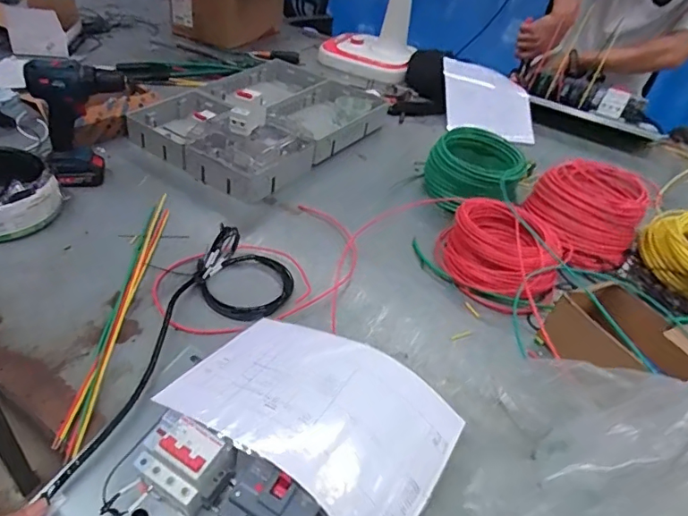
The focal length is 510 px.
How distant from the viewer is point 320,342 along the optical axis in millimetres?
615

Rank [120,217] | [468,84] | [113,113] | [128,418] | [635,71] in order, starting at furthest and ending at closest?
[635,71] > [468,84] > [113,113] > [120,217] > [128,418]

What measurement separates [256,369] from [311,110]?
0.820 m

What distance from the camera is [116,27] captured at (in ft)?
4.774

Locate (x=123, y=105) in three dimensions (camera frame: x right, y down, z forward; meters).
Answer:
(-0.457, -0.316, 1.006)

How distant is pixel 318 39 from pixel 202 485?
1.605 meters

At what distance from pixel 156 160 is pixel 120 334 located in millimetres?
447

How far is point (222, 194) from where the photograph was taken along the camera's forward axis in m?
0.917

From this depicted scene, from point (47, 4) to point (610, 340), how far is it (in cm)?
144.6

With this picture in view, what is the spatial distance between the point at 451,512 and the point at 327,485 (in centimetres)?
16.2

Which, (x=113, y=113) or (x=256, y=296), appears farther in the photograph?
(x=113, y=113)

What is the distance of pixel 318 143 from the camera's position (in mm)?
1017

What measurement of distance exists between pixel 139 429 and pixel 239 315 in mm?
215

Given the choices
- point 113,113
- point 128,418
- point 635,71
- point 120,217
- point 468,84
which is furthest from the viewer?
point 635,71

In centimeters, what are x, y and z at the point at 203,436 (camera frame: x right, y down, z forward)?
(-13.6, 17.3, 47.4)

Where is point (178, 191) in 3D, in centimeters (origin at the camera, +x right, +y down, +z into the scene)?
(-31.2, -12.5, 92.2)

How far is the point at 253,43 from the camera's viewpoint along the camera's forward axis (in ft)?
5.138

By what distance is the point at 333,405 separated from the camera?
0.525 m

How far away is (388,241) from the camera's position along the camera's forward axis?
88.3 centimetres

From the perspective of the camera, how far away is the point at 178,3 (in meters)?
1.438

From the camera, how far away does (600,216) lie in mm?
915

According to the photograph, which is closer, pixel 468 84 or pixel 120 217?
pixel 120 217
